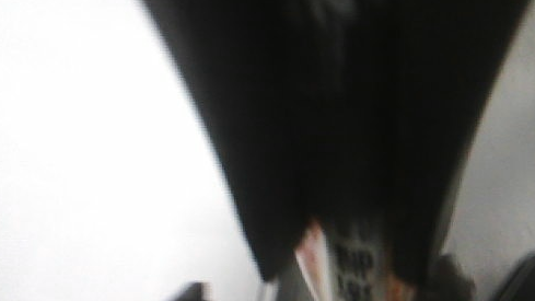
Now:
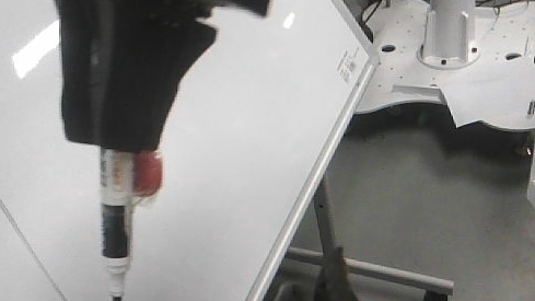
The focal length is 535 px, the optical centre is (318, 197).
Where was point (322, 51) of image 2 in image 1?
out of view
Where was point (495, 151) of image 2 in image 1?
out of view
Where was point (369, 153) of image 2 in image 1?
out of view
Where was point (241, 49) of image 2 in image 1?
out of view
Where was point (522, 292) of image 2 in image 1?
out of view
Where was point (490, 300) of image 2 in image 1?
[507, 102]
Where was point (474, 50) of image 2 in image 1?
out of view
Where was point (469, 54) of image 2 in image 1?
out of view
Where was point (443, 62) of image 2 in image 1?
out of view
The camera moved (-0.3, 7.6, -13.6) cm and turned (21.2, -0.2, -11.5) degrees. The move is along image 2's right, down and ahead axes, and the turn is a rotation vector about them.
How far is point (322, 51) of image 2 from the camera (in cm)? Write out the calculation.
Same point in image 1: out of view, so can't triangulate
Depth ≈ 67.5 cm
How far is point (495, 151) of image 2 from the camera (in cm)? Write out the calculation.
Same point in image 1: out of view, so can't triangulate
Depth ≈ 177.5 cm
